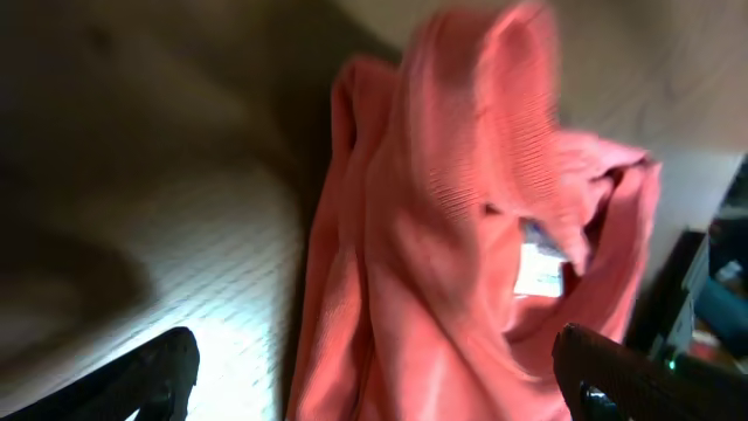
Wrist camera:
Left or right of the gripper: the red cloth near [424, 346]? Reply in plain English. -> In this image, the red cloth sits on the gripper's right.
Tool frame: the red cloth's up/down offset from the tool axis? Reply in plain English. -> In the gripper's frame, the red cloth sits relative to its pointing line, up or down, at 1.6 cm down.
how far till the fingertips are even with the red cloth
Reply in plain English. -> The axial distance from the jaws to the red cloth is 1.5 cm.
